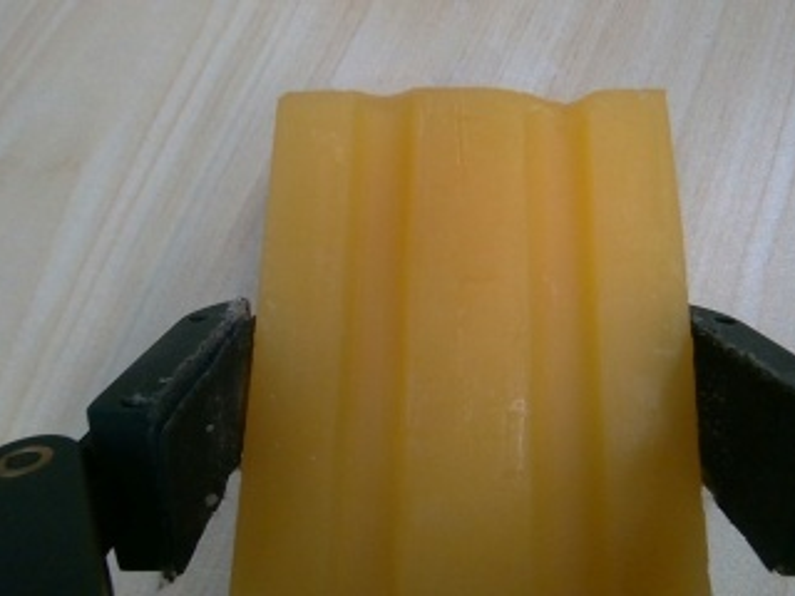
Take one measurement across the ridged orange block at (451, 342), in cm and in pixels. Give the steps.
Real size: about 6.3 cm
Edges: (257, 342), (689, 342)
Apparent size = 689 - 257 = 432 px
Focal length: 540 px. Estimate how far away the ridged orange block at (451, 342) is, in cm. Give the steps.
Depth = focal length * real size / apparent size = 540 * 6.3 / 432 = 7.9 cm
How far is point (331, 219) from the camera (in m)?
0.08
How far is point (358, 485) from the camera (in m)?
0.07
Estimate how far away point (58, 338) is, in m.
0.12
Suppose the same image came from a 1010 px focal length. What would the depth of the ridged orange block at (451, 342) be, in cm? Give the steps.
Depth = focal length * real size / apparent size = 1010 * 6.3 / 432 = 14.7 cm
